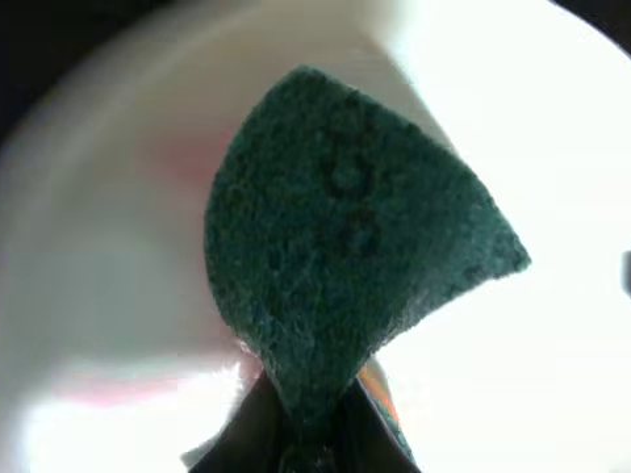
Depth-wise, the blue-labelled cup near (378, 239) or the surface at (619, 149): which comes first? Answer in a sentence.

No blue-labelled cup in view, so I can't say.

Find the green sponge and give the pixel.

(342, 237)

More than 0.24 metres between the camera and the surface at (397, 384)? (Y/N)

N

